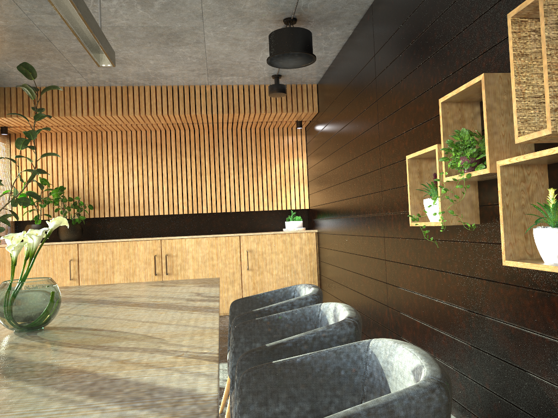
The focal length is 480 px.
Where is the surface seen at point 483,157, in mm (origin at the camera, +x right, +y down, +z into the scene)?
(1115, -284, 2639)

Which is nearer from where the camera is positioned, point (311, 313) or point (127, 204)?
point (311, 313)

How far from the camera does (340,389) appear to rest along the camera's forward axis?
6.05 feet

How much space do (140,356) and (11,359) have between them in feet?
1.61

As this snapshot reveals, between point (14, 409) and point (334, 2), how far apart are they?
4396mm

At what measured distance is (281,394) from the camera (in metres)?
1.84

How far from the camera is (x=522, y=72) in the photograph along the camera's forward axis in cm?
213

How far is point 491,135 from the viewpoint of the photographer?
2.35m

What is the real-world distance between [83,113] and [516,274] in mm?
6187

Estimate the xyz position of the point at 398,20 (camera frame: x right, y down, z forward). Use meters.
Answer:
(1.00, -1.58, 4.05)

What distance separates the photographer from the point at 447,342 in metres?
3.39

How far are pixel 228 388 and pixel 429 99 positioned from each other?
8.42 feet

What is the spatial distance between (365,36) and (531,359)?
11.6 ft

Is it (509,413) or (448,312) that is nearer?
(509,413)

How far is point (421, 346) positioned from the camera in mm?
3848

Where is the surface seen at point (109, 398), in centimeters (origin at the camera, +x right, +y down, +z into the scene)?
(-46, 52, 132)

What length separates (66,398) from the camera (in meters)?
1.33

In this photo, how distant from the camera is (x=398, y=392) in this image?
133 centimetres

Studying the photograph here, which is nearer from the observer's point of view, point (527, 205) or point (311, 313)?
point (527, 205)

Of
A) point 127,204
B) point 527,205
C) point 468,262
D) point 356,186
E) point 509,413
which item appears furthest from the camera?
point 127,204

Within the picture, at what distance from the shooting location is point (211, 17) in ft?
15.9

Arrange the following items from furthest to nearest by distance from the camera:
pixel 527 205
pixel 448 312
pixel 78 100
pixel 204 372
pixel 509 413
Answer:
pixel 78 100 → pixel 448 312 → pixel 509 413 → pixel 527 205 → pixel 204 372

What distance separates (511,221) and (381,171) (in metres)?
2.41
